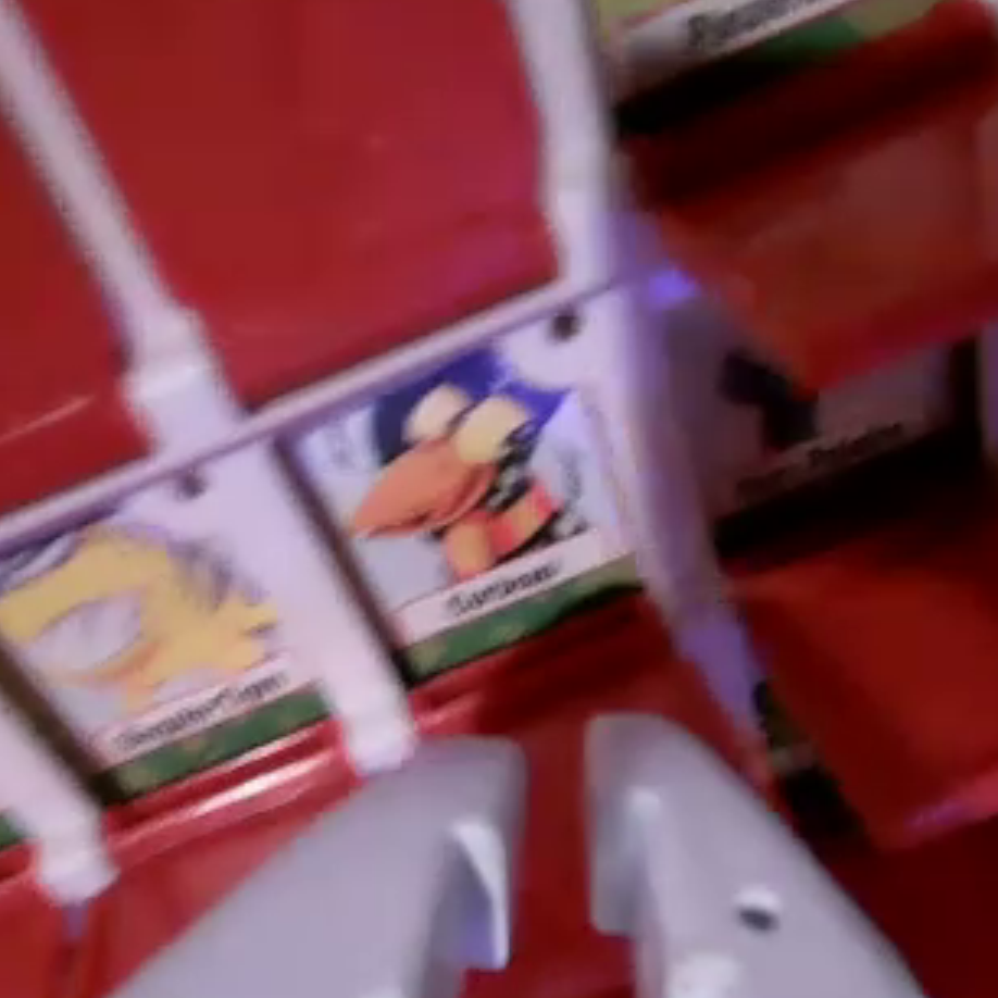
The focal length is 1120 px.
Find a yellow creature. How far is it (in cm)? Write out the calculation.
Location: (135, 644)
Endpoints: (37, 571), (241, 673)
Size in pixels = sqrt((241 - 37)^2 + (673 - 571)^2) = 228 px
Physical size ≈ 2.0 cm
Depth = focal length * physical size / size in pixels = 1120 * 2.0 / 228 = 9.8 cm
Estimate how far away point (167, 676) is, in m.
0.106
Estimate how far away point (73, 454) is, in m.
0.082
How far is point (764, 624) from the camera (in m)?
0.097
